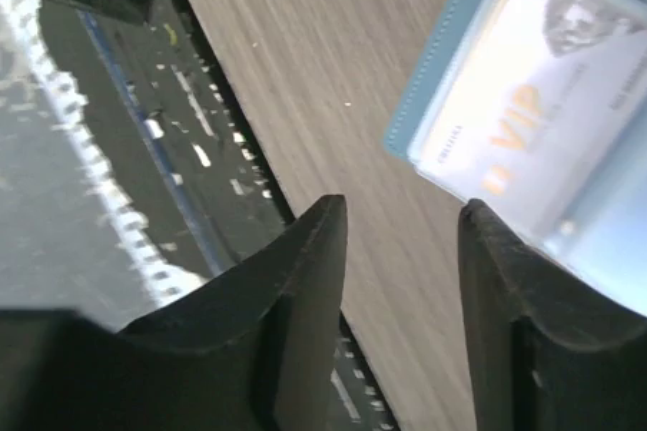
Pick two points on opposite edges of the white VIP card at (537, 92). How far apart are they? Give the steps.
Physical span ≈ 5.8 cm
Opposite edges: (469, 50), (614, 139)
Apparent span = √((614 − 469)² + (139 − 50)²) = 170 px
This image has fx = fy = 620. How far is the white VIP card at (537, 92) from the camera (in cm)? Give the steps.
Distance from the camera = focal length × physical span ÷ apparent span = 620 × 5.8 ÷ 170 = 21.2 cm
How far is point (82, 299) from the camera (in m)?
0.411
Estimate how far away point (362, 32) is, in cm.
25.4
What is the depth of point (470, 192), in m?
0.237
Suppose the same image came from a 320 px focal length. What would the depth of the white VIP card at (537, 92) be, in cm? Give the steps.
Distance from the camera = focal length × physical span ÷ apparent span = 320 × 5.8 ÷ 170 = 10.9 cm
